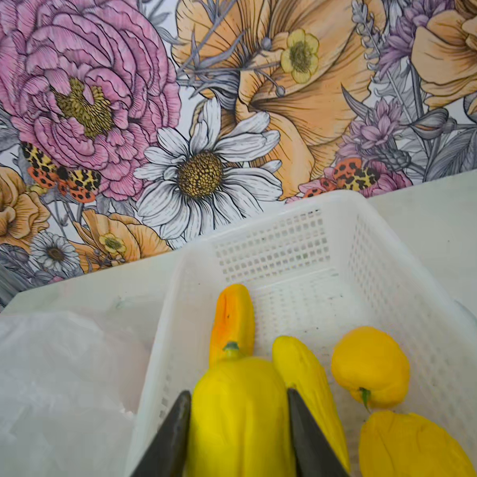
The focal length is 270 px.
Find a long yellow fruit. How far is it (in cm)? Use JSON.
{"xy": [234, 315], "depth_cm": 34.1}
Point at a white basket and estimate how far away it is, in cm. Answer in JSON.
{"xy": [329, 272], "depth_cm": 39.6}
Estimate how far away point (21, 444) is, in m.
0.206
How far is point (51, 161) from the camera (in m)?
0.544
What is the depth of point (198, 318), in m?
0.358
